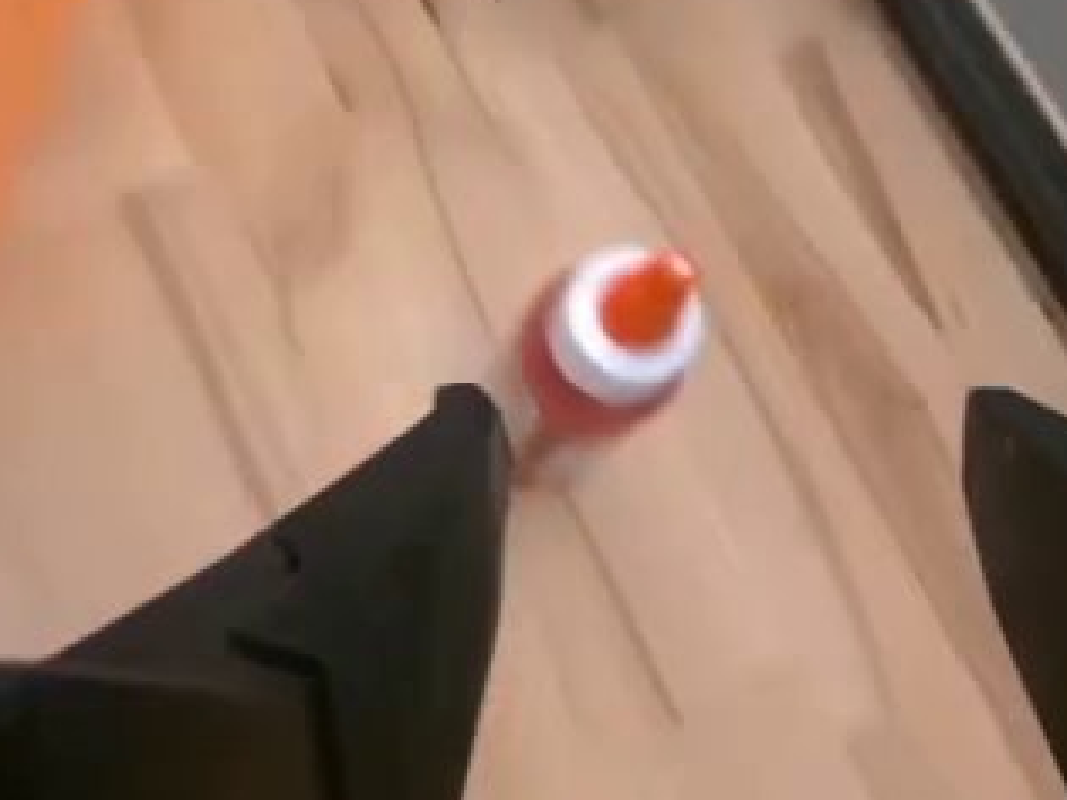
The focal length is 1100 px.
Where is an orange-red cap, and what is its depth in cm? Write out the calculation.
Position in the image: (648, 296)
Edge pixels: (612, 338), (688, 261)
Span in the image = sqrt((688 - 612)^2 + (338 - 261)^2) = 108 px
Actual span ≈ 2.0 cm
Distance = focal length * actual span / span in the image = 1100 * 2.0 / 108 = 20.4 cm
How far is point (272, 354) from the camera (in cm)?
27.8
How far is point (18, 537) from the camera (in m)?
0.247
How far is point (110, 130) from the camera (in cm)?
28.7
